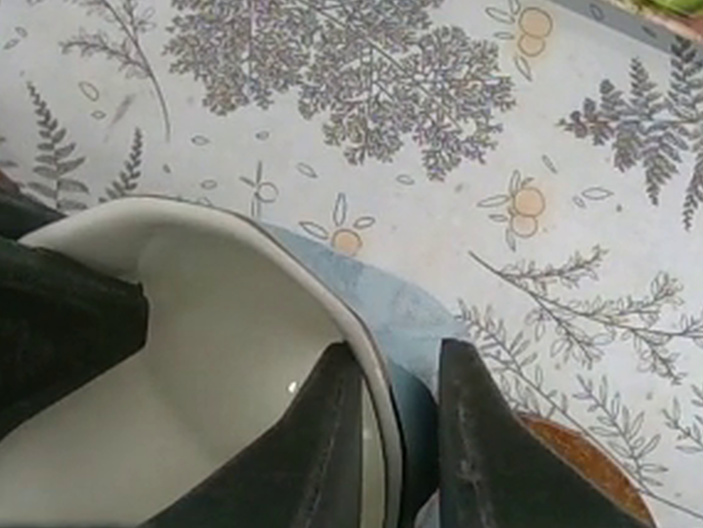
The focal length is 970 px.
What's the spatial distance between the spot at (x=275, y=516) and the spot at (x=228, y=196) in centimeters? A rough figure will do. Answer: Best guess: 25 cm.
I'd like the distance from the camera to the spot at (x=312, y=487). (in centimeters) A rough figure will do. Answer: Roughly 9 cm from the viewpoint.
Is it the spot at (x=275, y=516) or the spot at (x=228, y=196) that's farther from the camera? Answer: The spot at (x=228, y=196) sits farther back.
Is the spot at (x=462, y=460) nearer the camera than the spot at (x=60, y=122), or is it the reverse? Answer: The spot at (x=462, y=460) is closest.
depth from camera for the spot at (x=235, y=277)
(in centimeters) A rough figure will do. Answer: Its depth is about 16 cm.
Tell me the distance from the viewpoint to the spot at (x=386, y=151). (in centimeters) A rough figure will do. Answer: I'd estimate 32 cm.
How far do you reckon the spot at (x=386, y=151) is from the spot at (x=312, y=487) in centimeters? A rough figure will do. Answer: Roughly 24 cm.
